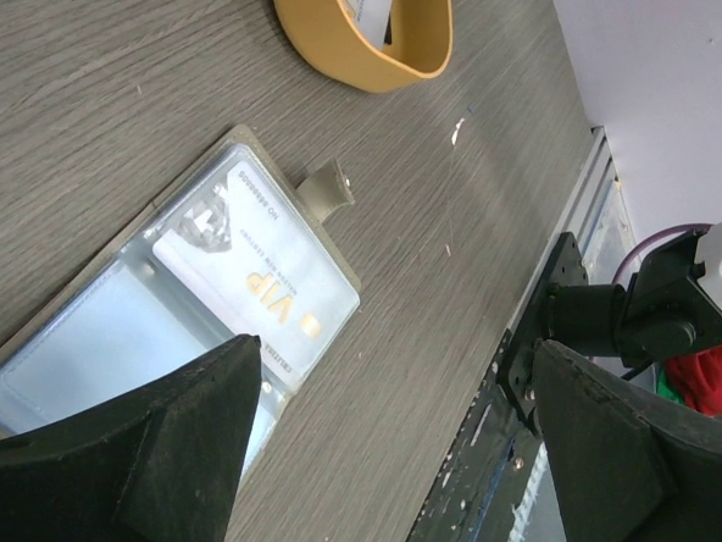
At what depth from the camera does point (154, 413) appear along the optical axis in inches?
3.53

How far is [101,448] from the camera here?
0.074 metres

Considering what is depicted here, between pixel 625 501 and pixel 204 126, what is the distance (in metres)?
0.206

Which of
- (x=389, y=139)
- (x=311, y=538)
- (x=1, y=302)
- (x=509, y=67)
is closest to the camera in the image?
(x=1, y=302)

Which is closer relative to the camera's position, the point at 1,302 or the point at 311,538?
the point at 1,302

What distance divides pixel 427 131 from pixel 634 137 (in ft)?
1.333

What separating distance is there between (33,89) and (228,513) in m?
0.150

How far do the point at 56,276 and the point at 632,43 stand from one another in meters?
0.601

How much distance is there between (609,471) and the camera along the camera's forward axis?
0.294ft

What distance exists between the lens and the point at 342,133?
0.290 m

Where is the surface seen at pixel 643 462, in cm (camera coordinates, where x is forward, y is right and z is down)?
(7.6, 4.3, 2.9)

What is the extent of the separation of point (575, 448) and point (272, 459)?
164mm

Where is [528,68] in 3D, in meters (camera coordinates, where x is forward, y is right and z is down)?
(0.484, 0.157, -0.189)

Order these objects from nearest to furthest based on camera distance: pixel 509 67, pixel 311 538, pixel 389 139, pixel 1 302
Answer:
1. pixel 1 302
2. pixel 311 538
3. pixel 389 139
4. pixel 509 67

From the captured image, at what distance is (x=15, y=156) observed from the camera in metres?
0.176

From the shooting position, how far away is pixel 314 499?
25.6 cm

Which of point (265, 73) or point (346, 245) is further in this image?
point (346, 245)

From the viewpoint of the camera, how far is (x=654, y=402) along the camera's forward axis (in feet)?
0.289

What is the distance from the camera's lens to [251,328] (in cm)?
22.2

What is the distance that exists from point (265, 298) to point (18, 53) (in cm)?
11.8

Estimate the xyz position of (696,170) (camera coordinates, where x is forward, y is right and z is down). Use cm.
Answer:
(60.9, 40.9, -12.3)

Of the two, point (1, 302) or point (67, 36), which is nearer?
point (1, 302)

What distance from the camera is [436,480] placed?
1.085ft
